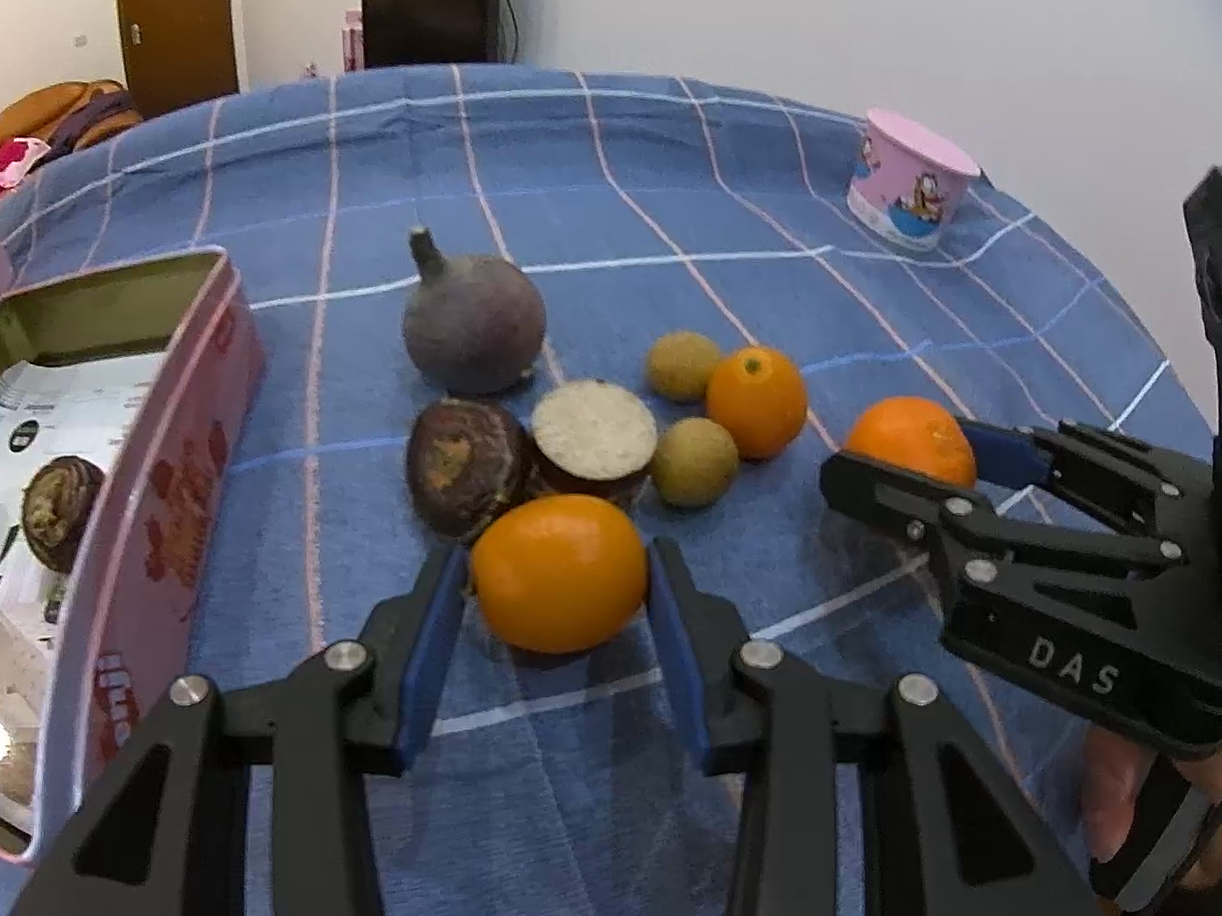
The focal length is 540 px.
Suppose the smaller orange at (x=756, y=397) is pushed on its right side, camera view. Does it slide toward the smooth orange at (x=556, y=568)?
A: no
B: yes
B: yes
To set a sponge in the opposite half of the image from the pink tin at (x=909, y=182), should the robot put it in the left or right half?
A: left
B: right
A: left
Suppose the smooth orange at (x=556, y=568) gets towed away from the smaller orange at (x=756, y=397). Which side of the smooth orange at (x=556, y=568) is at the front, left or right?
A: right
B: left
B: left
